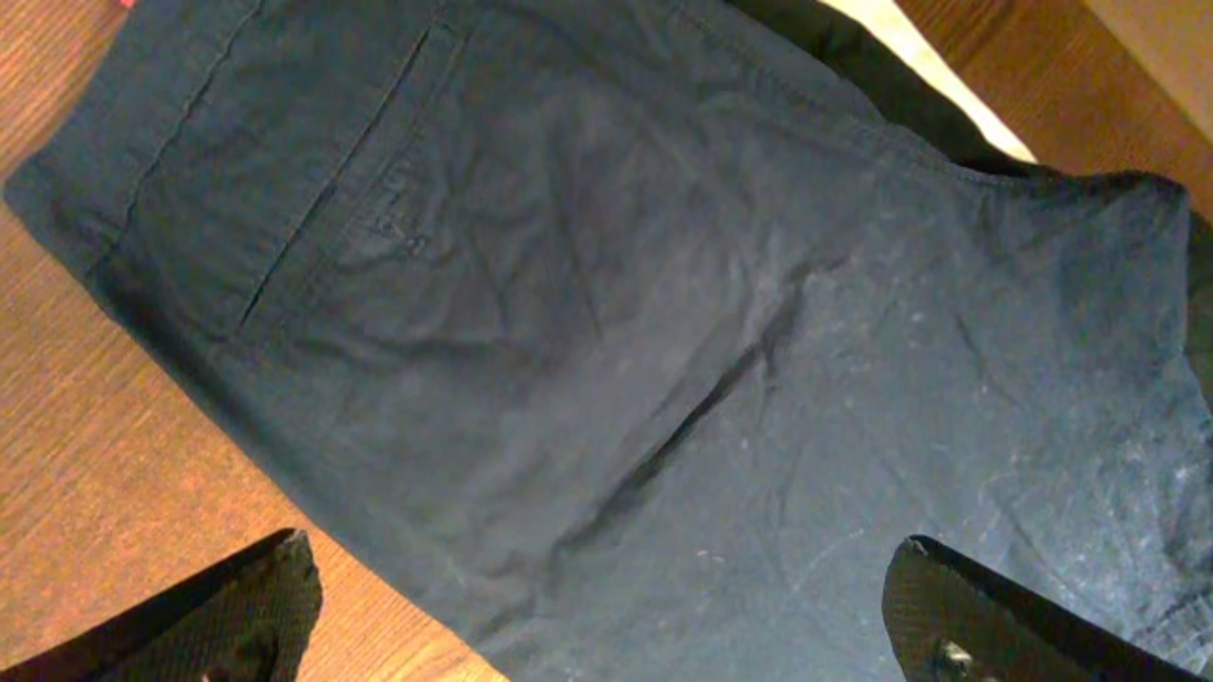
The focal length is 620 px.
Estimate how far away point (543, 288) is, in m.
0.252
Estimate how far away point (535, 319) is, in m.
0.253
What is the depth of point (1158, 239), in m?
0.272
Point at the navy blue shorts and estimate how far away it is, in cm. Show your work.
Location: (626, 302)
Opposite edges: (139, 340), (1183, 340)
Size in pixels = 1183 − 139 = 1044 px
Real size ≈ 46.1 cm
Depth = focal length × real size / size in pixels = 620 × 46.1 / 1044 = 27.4 cm
